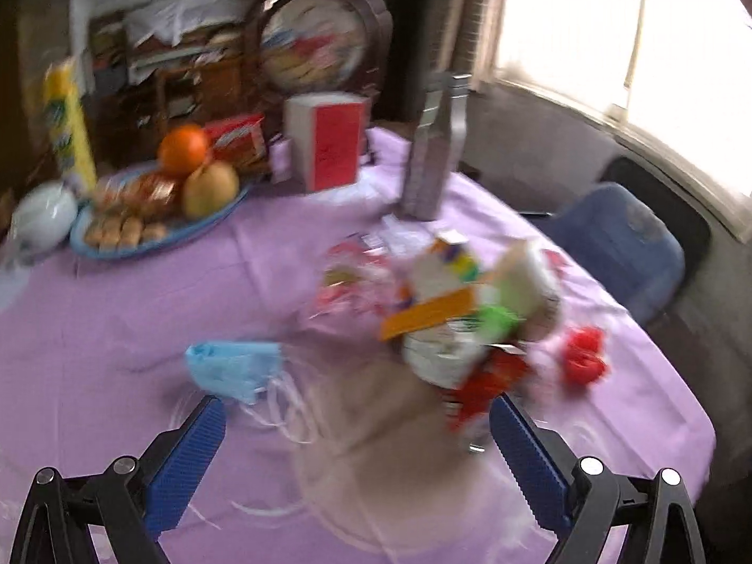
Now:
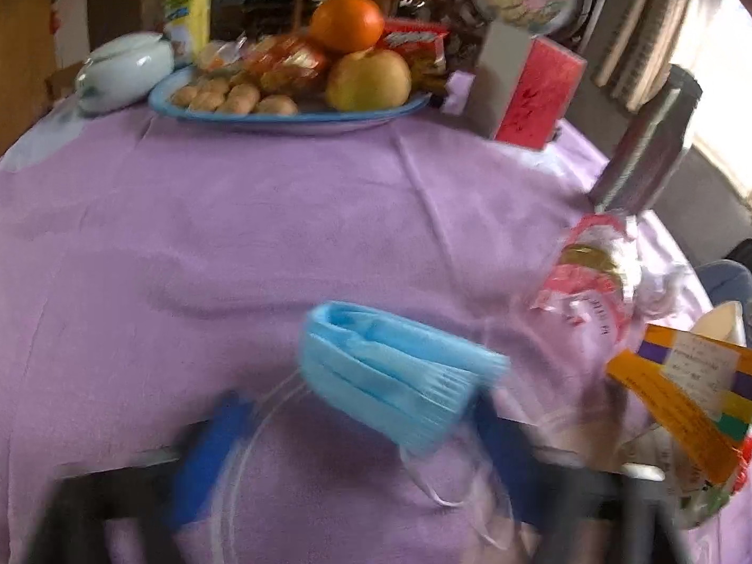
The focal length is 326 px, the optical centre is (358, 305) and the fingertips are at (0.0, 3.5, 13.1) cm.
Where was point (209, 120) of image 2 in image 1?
[116, 258]
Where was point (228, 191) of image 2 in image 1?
[140, 300]
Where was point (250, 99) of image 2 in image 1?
[137, 231]
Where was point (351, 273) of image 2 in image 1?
[210, 328]
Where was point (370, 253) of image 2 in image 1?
[219, 313]
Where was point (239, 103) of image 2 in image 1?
[131, 237]
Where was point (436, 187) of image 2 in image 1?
[259, 254]
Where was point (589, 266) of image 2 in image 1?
[336, 282]
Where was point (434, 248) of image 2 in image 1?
[255, 298]
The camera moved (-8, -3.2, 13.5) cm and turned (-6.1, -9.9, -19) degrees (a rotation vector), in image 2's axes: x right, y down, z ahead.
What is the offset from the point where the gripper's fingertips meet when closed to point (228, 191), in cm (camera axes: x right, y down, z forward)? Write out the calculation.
Same point in image 1: (140, 300)
Lens distortion: too large to triangulate
Depth ≈ 19.0 cm
Right of the camera ≈ -8.5 cm
Down from the camera ≈ -7.4 cm
Offset = (right, down, depth) - fingertips = (-8.5, -7.4, 19.0) - (0.0, 3.5, 13.1) = (-8.5, -10.9, 5.9) cm
Between the fingers? no
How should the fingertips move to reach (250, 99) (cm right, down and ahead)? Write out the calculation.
Same point in image 1: (137, 231)
Lens distortion: large, but it has little effect on this depth
Corrected for the turn = (137, 231) rotated by (6.1, 9.9, 19) degrees = (242, 146)
Disparity in y = 146 - 99 = 47 px
Pixels from centre = 146 - 305 = -159 px
Depth = (focal length · move down - pixels from centre · move ahead) / disparity = (326 · (-3.2) - (-159) · 13.5) / 47 = (-1043.2 - (-2146.5)) / 47 = 1103.3 / 47 = 23.5 cm
Right of the camera ≈ -9.6 cm
Down from the camera ≈ -18.1 cm
Offset = (right, down, depth) - fingertips = (-9.6, -18.1, 23.5) - (0.0, 3.5, 13.1) = (-9.6, -21.6, 10.4) cm
Between the fingers? no
